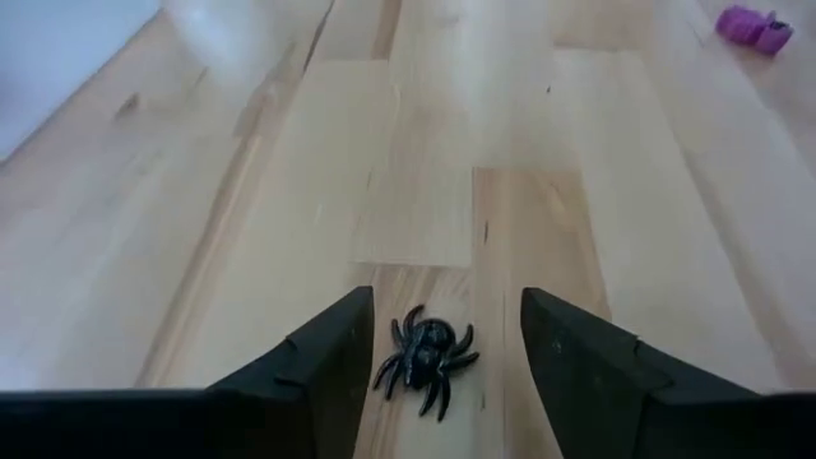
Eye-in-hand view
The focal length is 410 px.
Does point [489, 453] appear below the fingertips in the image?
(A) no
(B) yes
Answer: B
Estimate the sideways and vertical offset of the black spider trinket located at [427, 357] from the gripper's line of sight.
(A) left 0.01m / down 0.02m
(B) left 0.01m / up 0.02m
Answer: A
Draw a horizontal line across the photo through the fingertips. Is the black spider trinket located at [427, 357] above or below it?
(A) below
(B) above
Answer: A
